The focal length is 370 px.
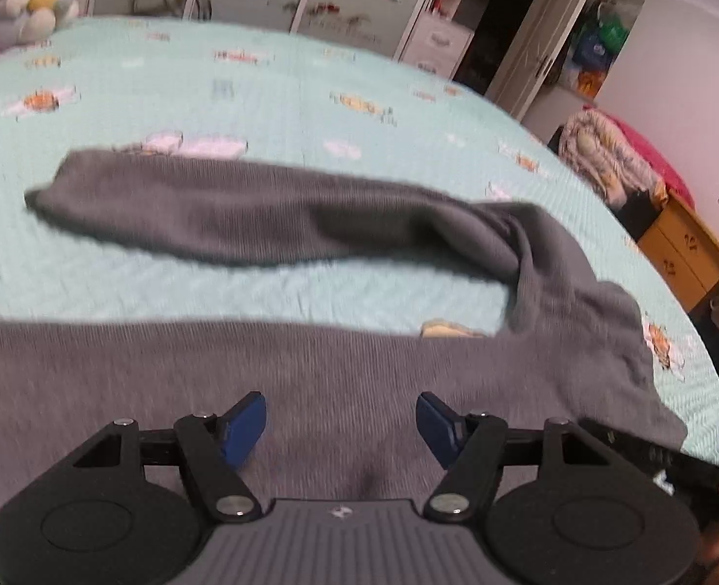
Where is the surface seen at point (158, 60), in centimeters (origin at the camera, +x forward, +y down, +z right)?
(53.9, -47.3, -39.1)

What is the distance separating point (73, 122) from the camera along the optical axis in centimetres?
30.9

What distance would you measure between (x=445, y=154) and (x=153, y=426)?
0.597 meters

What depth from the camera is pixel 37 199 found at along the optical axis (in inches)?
8.24

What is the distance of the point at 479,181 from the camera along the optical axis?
1.847ft

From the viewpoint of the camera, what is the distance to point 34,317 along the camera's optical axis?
0.157m

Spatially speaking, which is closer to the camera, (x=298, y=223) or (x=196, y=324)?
(x=196, y=324)

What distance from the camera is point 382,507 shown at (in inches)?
2.33

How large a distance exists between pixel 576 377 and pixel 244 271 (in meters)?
0.303

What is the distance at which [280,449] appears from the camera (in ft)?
0.564

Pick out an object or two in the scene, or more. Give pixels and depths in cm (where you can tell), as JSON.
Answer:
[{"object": "light green quilted cover", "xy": [249, 100], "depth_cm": 48.5}, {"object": "wooden dresser", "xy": [685, 256]}]

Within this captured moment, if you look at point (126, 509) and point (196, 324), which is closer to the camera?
point (126, 509)

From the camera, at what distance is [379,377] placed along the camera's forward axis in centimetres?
21.9

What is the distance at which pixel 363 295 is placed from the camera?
0.897 feet

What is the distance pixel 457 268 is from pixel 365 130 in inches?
12.20

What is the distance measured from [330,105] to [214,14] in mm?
1866

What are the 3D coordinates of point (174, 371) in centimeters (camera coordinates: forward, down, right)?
(17.4, 4.1, -9.9)
